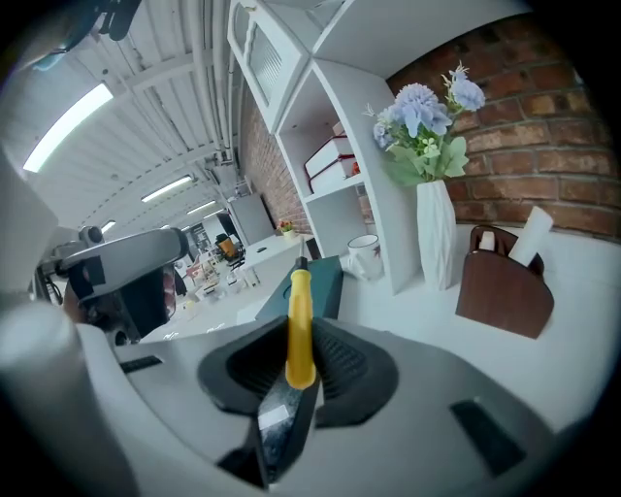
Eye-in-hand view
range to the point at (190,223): 322.6 cm
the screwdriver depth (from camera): 10.9 cm
